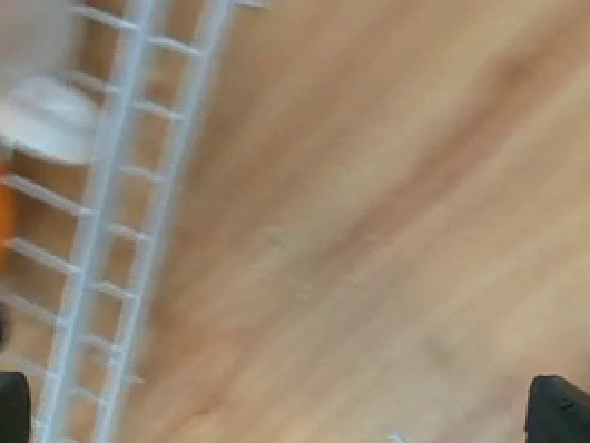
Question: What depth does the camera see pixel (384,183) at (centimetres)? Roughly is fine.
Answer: It's roughly 37 cm from the lens.

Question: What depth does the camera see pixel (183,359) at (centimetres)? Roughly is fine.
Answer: It's roughly 41 cm from the lens.

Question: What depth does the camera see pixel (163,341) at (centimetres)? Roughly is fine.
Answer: It's roughly 42 cm from the lens.

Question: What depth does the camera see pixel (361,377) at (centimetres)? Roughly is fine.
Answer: It's roughly 38 cm from the lens.

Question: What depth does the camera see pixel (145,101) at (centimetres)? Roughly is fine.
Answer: It's roughly 40 cm from the lens.

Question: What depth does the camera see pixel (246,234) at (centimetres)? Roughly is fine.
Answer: It's roughly 39 cm from the lens.

